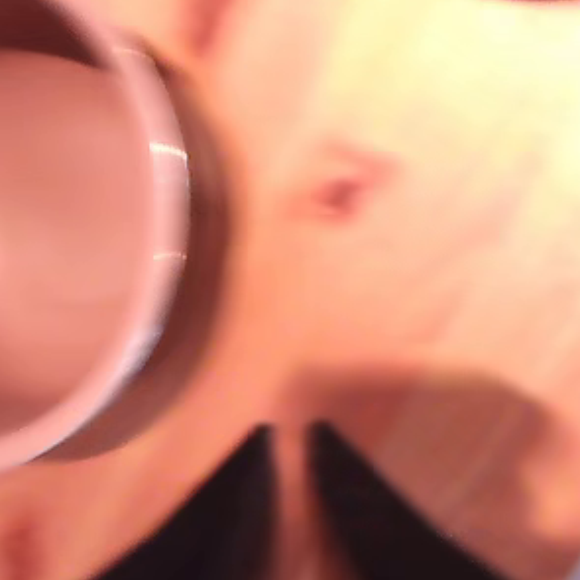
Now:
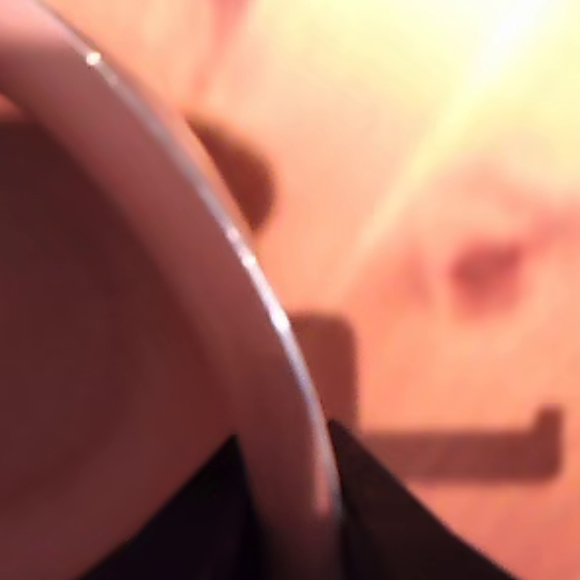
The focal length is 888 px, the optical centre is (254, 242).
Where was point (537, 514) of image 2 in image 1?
[384, 354]
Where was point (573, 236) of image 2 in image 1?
[384, 181]
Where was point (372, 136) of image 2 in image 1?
[273, 131]
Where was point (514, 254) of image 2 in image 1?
[353, 192]
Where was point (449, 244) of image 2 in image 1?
[318, 188]
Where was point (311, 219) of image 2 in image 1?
[245, 177]
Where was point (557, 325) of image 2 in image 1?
[382, 233]
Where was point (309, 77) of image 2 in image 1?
[240, 103]
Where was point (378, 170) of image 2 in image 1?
[277, 149]
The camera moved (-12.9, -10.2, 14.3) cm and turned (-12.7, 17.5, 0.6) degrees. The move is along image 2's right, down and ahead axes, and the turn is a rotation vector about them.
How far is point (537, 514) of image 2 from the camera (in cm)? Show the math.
In image 1: (384, 354)
Lens distortion: small
Without the rotation = (384, 354) rotated by (12.7, -17.5, -0.6) degrees = (110, 155)
Disparity in x = 110 - 537 = -427 px
Pixels from centre = 110 - 254 = -144 px
Depth = (focal length * move right - pixels from centre * move ahead) / disparity = (888 * (-12.9) - (-144) * 14.3) / (-427) = (-11455.2 - (-2059.2)) / (-427) = -9396 / (-427) = 22.0 cm
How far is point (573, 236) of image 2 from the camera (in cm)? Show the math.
In image 1: (384, 181)
Lens distortion: small
Without the rotation = (384, 181) rotated by (12.7, -17.5, -0.6) degrees = (107, -25)
Disparity in x = 107 - 573 = -466 px
Pixels from centre = 107 - 254 = -147 px
Depth = (focal length * move right - pixels from centre * move ahead) / disparity = (888 * (-12.9) - (-147) * 14.3) / (-466) = (-11455.2 - (-2102.1)) / (-466) = -9353.1 / (-466) = 20.1 cm
